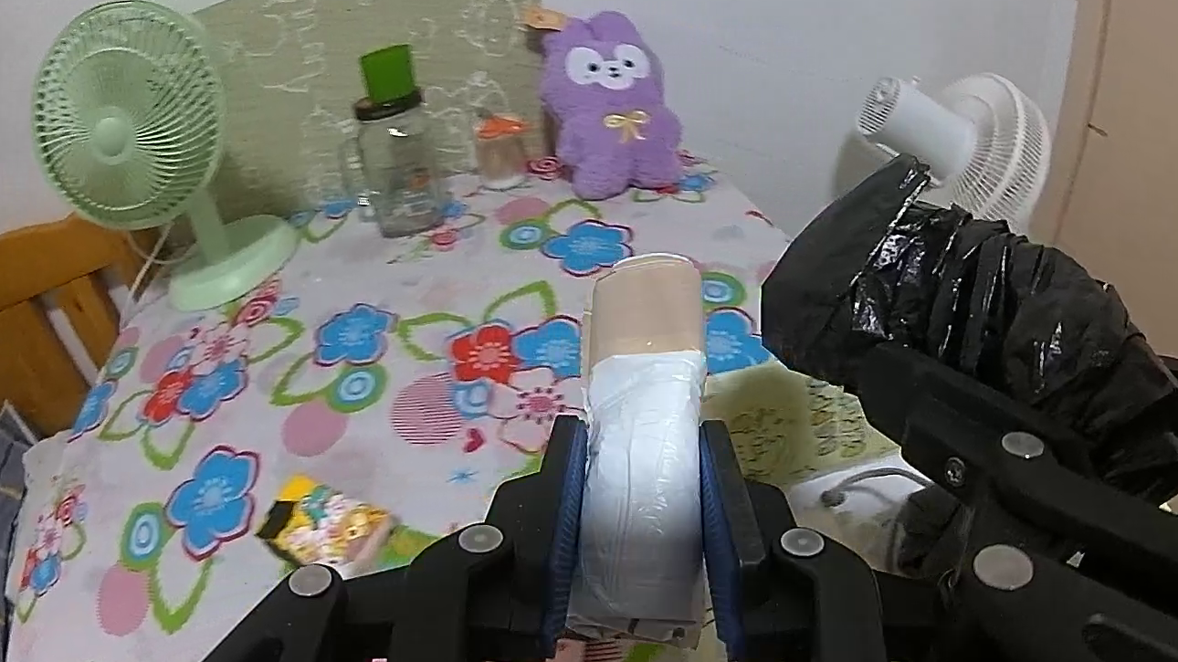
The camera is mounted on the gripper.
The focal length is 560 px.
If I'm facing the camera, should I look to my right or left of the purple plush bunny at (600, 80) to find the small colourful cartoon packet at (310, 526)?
right

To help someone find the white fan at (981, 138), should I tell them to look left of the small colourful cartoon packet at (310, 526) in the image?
no

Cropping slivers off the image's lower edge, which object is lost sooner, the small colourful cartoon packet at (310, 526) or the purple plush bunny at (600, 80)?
the small colourful cartoon packet

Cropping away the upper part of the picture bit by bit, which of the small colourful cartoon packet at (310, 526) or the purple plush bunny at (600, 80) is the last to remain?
the small colourful cartoon packet

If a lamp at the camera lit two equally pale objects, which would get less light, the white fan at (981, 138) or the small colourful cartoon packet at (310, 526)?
the white fan

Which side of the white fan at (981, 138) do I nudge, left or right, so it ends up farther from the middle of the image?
left

